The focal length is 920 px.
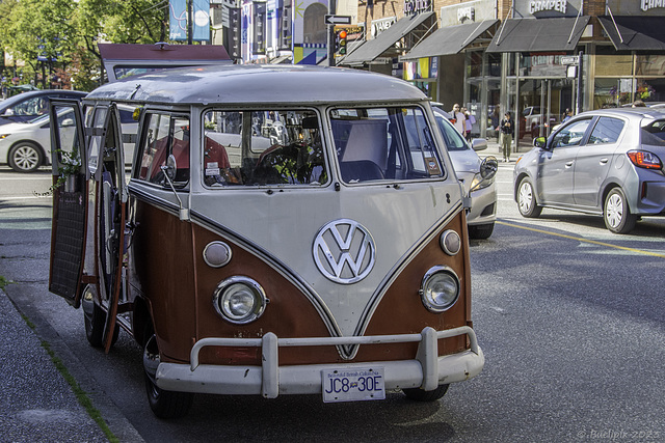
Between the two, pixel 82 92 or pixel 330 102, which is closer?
pixel 330 102

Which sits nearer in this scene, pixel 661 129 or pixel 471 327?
pixel 471 327

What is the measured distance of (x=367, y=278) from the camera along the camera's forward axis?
16.2 feet

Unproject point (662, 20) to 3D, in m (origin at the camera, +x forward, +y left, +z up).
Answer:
(28.83, -10.28, 6.28)

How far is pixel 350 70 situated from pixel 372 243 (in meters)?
1.34

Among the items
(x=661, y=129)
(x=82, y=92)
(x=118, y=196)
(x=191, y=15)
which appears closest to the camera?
(x=118, y=196)

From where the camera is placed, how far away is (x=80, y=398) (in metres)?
5.32

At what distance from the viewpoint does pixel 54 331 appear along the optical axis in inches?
273

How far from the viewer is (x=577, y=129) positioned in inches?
547

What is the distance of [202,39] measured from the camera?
38.7 metres

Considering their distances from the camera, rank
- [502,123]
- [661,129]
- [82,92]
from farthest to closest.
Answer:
[502,123], [82,92], [661,129]

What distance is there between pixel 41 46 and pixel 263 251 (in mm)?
62129

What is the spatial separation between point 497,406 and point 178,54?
36.4ft

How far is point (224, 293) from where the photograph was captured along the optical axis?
4781 millimetres

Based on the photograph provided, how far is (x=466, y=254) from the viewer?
5.24 metres

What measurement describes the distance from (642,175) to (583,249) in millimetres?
1814

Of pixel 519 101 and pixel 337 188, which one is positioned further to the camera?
pixel 519 101

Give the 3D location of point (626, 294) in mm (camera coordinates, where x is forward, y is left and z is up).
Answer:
(8711, -2764, -685)

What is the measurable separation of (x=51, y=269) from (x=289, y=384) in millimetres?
2810

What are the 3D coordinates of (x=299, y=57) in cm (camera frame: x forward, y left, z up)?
(3462, 123, 615)

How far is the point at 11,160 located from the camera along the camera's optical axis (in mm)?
20953

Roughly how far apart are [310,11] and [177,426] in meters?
35.5

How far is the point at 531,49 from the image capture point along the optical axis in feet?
93.9
